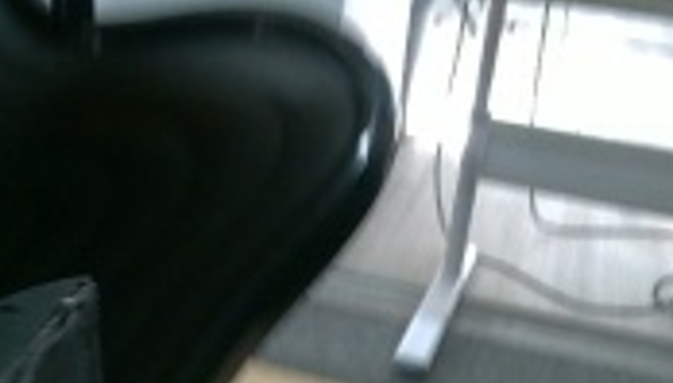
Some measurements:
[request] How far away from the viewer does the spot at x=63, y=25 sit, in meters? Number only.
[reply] 0.34
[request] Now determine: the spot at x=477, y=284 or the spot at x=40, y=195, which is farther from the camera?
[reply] spot at x=477, y=284
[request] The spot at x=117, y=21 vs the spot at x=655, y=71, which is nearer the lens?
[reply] spot at x=117, y=21
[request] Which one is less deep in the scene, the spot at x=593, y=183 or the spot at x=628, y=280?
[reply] spot at x=593, y=183
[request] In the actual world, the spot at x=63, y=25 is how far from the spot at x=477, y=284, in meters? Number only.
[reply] 1.62
